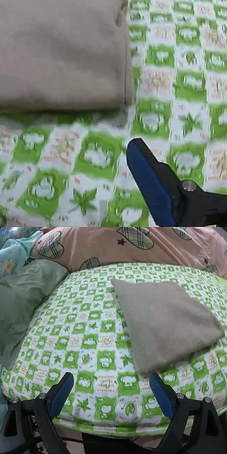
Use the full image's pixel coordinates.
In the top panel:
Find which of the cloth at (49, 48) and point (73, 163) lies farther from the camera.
the cloth at (49, 48)

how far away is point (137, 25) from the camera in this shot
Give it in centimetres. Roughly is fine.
roughly 31 centimetres

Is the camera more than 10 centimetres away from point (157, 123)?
yes

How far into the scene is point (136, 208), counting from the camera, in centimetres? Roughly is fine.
roughly 17 centimetres

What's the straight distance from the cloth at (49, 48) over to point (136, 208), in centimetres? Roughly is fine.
roughly 18 centimetres

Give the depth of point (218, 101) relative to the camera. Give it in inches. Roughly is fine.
roughly 9 inches

